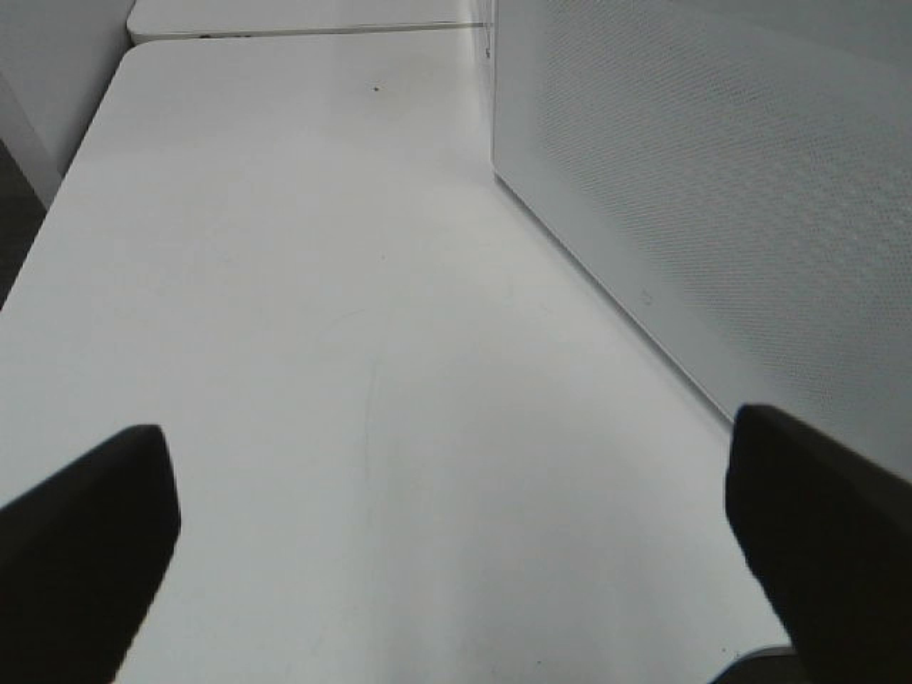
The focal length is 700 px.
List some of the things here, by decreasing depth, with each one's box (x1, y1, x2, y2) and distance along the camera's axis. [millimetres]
gray partition panel: [0, 0, 133, 207], 580 mm
gray partition panel: [494, 0, 912, 476], 322 mm

